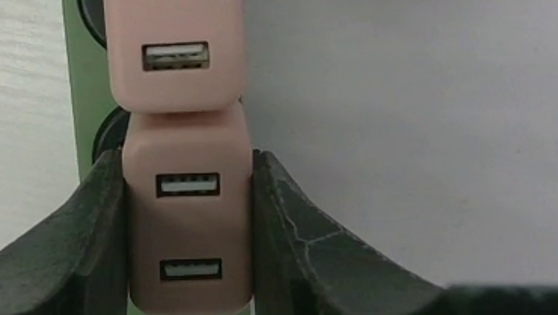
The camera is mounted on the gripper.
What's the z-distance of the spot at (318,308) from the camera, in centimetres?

6.8 cm

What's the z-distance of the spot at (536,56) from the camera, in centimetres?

20.9 cm

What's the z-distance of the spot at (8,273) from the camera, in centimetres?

7.8 cm

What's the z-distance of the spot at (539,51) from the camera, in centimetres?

20.8 cm

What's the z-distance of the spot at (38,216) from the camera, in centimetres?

20.5 cm

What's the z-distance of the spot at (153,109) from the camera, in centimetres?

12.2 cm

